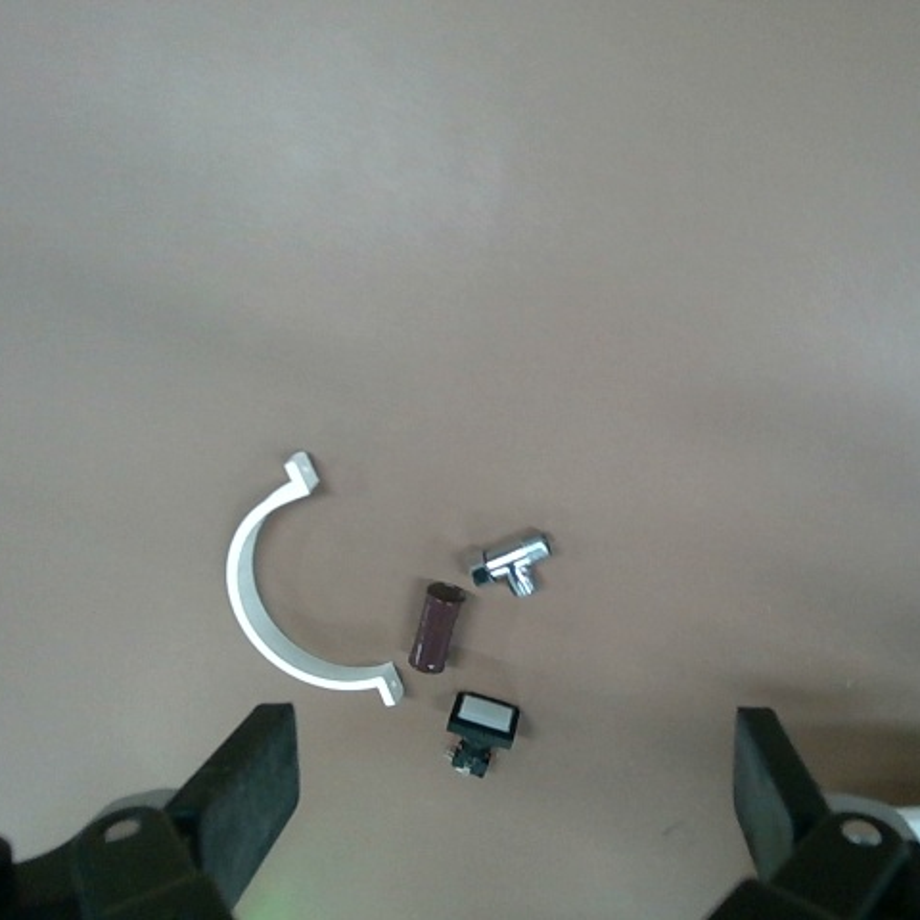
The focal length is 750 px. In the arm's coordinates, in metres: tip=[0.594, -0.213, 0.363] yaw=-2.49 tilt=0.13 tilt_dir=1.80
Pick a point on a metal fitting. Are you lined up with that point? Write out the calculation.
Metal fitting: pixel (506, 564)
Going straight down, the gripper lands at: (575, 448)
Gap right in the image ≈ -0.050 m
Gap up in the image ≈ -0.080 m
Image right, in the arm's axes = (cos(yaw), sin(yaw)) = (cos(-2.49), sin(-2.49)) = (-0.795, -0.606)
Image up, in the arm's axes = (-sin(yaw), cos(yaw)) = (0.606, -0.795)
Move = gap right * image right + gap up * image up = -0.050 * (-0.795, -0.606) + (-0.080) * (0.606, -0.795) = (-0.009, 0.094) m
New position = tip + move = (0.594, -0.213) + (-0.009, 0.094) = (0.585, -0.119) m
Length of the move = sqrt((-0.009)^2 + 0.094^2) = 0.094 m
Lined up (within 0.02 m)? 0.094 >= 0.02, so no
